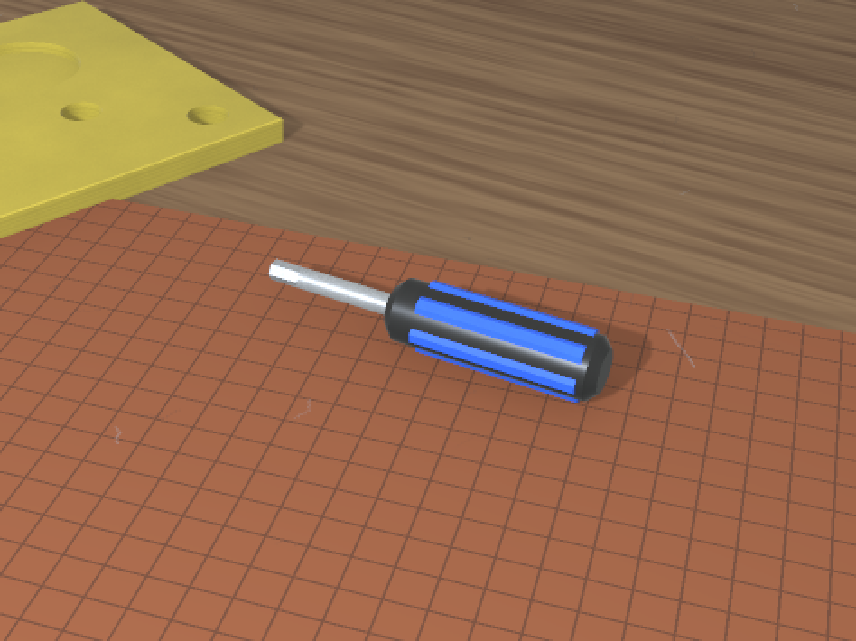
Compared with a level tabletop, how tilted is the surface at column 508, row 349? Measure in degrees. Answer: 68
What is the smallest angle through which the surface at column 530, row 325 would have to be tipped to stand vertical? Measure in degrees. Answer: 82
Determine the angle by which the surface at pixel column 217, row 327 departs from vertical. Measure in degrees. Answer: 90
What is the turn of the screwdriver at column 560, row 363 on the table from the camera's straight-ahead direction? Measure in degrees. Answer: 67
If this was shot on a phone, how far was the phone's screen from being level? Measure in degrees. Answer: 55
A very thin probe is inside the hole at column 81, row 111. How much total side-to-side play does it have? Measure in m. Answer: 0.015
